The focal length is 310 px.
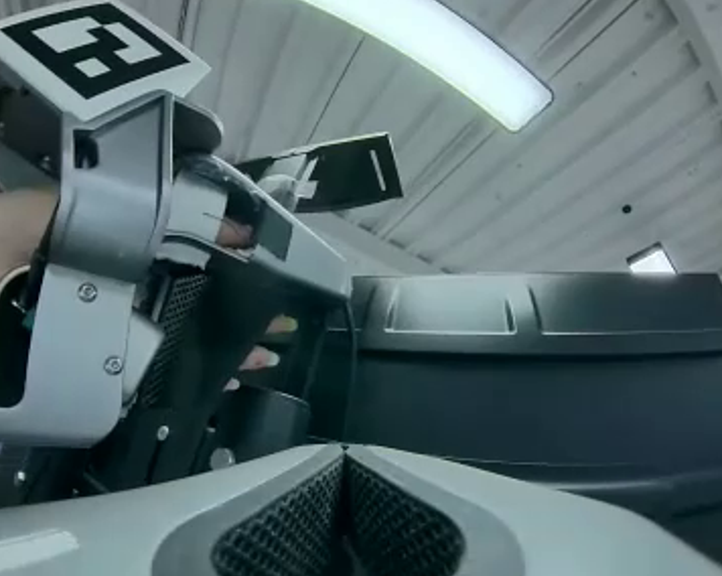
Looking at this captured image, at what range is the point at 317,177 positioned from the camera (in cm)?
39.8

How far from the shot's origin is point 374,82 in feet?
4.002

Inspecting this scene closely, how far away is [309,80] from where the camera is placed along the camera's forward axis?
124.0 cm

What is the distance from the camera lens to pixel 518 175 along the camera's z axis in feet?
4.937

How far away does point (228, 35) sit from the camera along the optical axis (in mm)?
1071

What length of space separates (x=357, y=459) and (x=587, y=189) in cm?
195.3

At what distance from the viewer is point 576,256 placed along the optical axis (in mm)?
1886

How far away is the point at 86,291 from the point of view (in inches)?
2.34

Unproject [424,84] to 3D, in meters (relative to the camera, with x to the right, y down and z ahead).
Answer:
(0.287, -0.896, 1.197)

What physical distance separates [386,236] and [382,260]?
0.173 m

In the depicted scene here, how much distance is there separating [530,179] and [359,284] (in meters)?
1.557

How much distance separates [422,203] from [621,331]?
163.7cm

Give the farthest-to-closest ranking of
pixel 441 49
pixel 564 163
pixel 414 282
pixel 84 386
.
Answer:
pixel 564 163
pixel 441 49
pixel 414 282
pixel 84 386

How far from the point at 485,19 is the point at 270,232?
1.400m

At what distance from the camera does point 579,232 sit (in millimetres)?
1715

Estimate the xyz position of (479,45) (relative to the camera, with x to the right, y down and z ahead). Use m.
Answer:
(0.354, -0.709, 0.735)

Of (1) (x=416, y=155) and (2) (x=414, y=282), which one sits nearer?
(2) (x=414, y=282)

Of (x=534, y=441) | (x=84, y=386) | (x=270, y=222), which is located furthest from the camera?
(x=534, y=441)

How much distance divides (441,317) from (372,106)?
133.6 cm

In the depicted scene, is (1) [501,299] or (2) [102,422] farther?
(1) [501,299]

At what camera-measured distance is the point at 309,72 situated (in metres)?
1.207

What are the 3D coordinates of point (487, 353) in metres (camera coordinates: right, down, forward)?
(0.119, 0.062, 0.274)
